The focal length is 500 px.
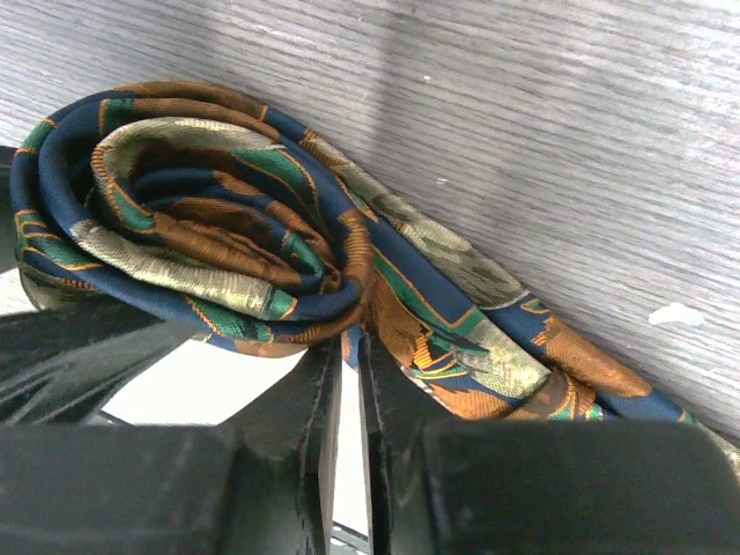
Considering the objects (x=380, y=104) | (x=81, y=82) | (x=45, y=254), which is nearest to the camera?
(x=45, y=254)

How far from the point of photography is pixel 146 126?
3.89 inches

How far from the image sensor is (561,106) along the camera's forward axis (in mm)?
99

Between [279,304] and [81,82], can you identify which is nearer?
[279,304]

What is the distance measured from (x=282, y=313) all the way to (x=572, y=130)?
0.224ft

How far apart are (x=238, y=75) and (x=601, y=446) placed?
11.4 cm

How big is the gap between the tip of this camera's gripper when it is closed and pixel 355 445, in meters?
0.071

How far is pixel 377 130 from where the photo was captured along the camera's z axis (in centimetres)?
11.5

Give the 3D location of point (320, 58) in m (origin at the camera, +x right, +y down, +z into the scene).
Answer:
(-0.011, -0.048, 0.109)

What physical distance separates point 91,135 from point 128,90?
13mm

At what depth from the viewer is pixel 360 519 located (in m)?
0.240

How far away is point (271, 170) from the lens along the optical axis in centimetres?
11.3

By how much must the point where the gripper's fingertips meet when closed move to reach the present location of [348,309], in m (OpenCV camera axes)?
(0.002, -0.013, -0.039)

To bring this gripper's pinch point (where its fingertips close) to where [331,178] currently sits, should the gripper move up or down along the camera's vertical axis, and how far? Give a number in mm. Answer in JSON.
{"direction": "up", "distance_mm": 42}

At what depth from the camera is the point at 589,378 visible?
12.7 centimetres

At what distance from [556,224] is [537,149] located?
0.019 metres

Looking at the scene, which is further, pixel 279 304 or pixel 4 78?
pixel 4 78

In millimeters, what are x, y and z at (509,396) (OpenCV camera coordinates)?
(36, 31, 130)

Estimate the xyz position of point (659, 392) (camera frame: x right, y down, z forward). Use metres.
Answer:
(0.074, 0.029, 0.128)

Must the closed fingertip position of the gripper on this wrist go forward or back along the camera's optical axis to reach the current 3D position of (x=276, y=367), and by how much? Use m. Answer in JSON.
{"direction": "forward", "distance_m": 0.038}

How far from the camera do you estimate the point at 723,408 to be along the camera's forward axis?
0.129m

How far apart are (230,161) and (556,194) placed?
2.86 inches

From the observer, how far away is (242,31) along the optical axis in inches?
4.41

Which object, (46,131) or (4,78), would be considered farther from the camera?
(4,78)

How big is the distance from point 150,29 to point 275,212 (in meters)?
0.055

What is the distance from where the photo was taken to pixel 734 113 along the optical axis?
0.090m

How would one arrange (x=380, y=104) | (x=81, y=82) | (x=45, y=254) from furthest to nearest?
(x=81, y=82), (x=380, y=104), (x=45, y=254)
